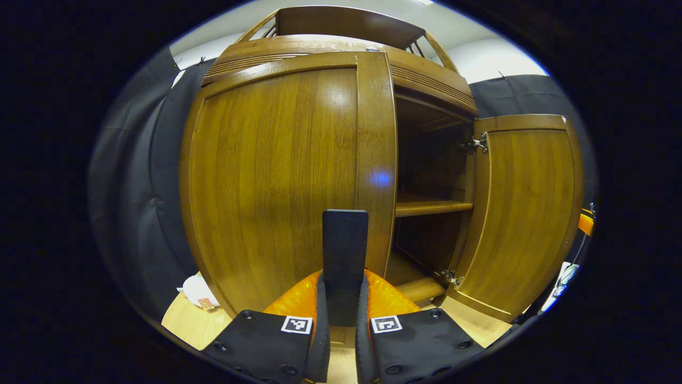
What is the depth value of pixel (x=319, y=190)?
Answer: 14.8 centimeters.
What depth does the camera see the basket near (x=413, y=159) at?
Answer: Not in view.
Find the real distance, not the image one, between the shelf near (x=432, y=206) and pixel (x=480, y=176).
Answer: 13.9 centimeters.
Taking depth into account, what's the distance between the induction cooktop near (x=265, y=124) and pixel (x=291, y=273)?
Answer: No induction cooktop in view.
Report the depth value at pixel (x=438, y=278).
Answer: 39.9 centimeters.
